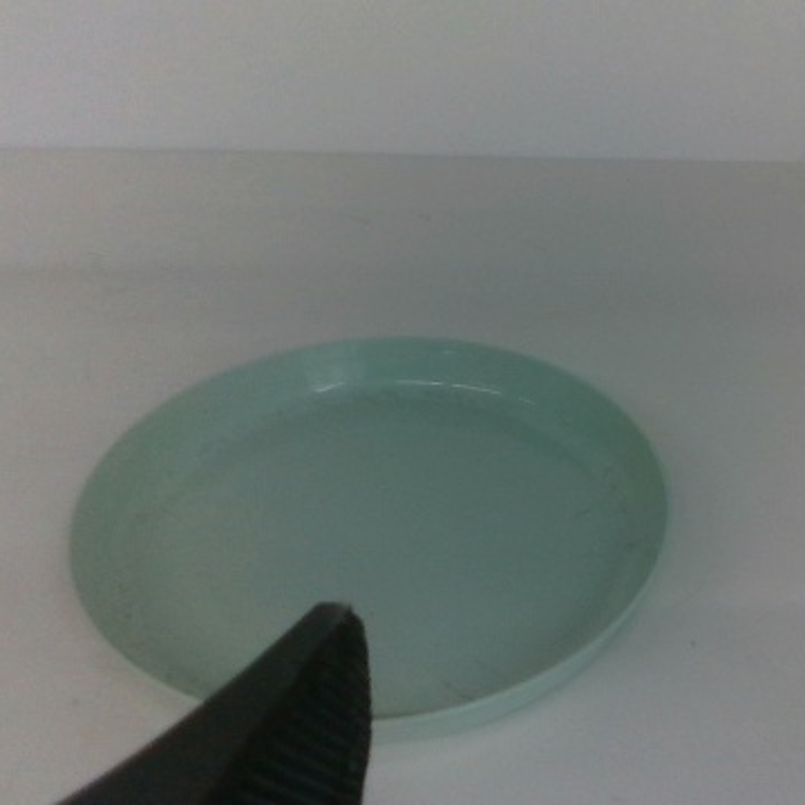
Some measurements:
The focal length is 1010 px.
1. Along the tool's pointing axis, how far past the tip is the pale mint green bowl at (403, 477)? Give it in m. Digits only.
0.229
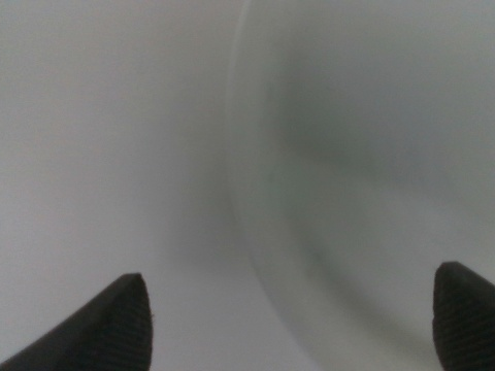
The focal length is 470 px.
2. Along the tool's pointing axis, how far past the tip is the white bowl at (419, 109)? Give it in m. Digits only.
0.047
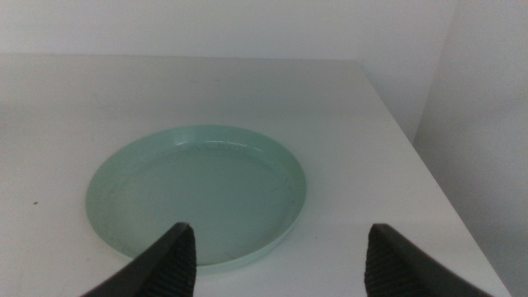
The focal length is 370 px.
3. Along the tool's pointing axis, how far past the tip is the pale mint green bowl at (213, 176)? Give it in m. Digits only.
0.228
